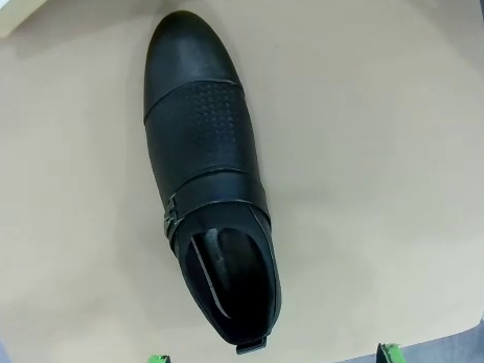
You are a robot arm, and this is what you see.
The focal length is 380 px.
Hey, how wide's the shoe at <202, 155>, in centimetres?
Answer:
7.8 centimeters
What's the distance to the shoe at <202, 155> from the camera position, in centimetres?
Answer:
25.8 centimeters
